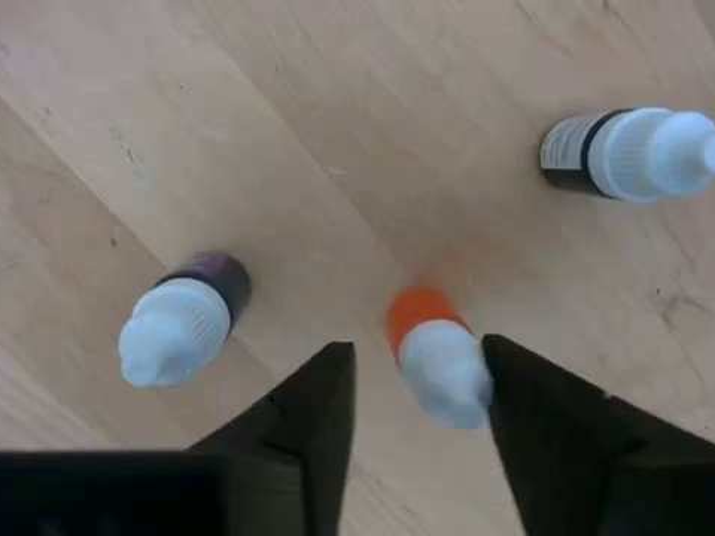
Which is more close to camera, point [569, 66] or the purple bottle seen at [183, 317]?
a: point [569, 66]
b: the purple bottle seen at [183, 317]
b
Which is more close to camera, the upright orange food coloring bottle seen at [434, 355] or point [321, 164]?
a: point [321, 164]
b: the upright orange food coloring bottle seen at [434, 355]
b
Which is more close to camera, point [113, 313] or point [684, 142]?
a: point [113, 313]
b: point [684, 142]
b
